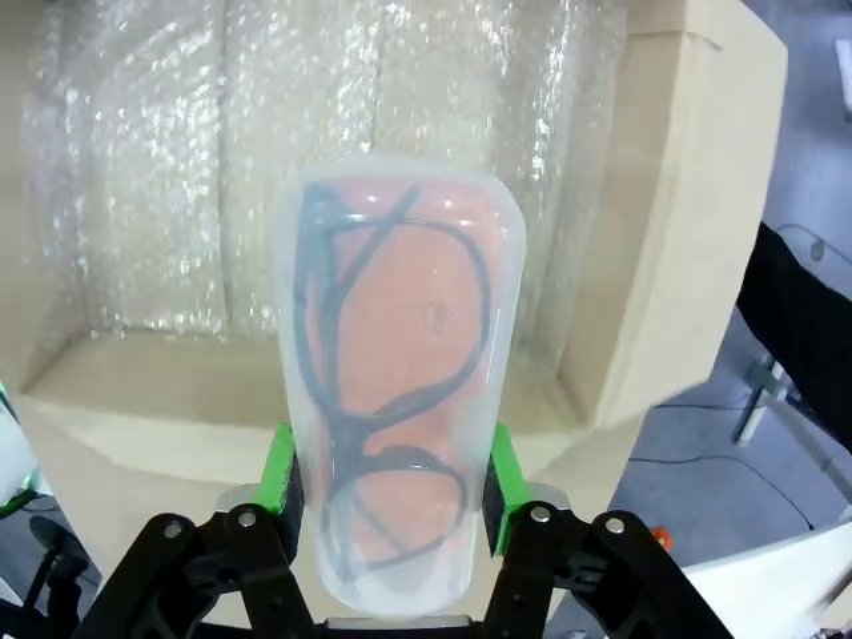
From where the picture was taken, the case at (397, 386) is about 12 centimeters away.
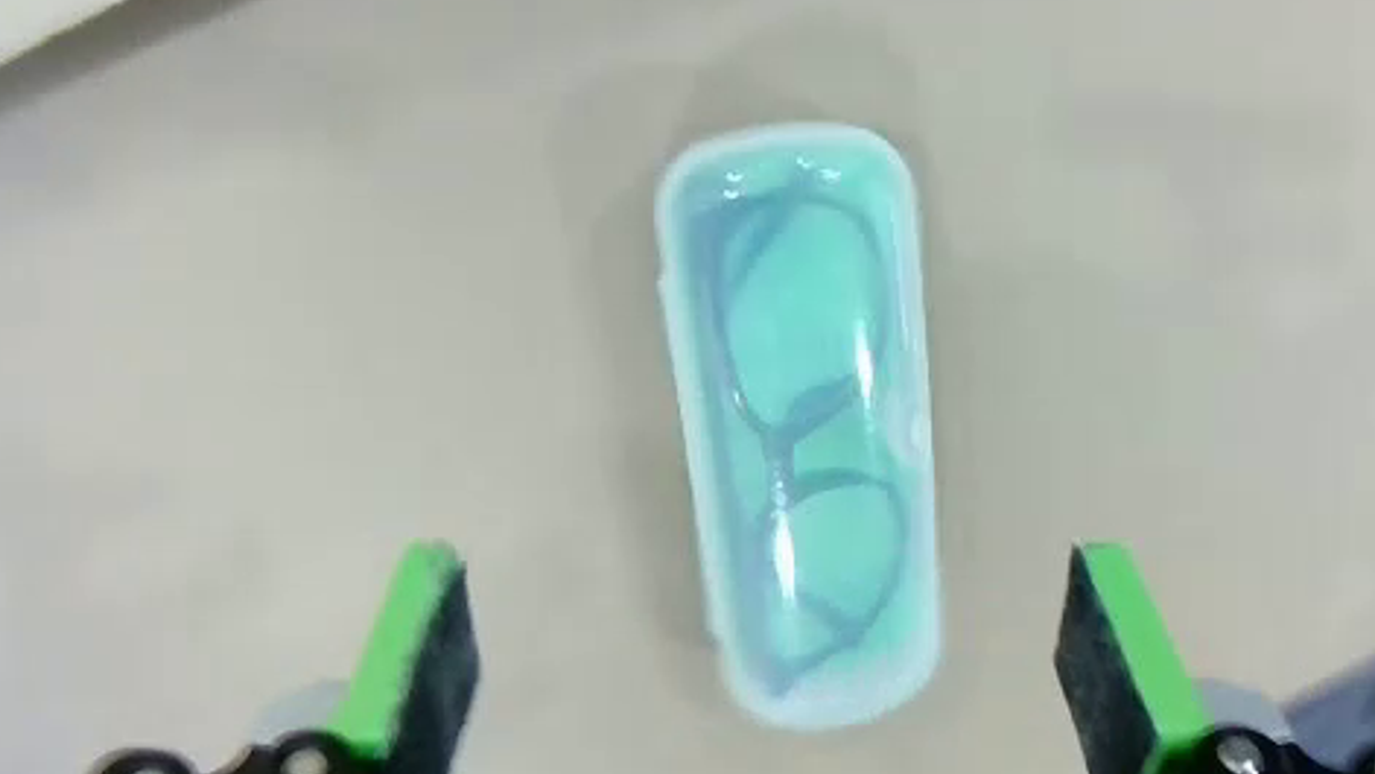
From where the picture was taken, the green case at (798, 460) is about 25 centimeters away.
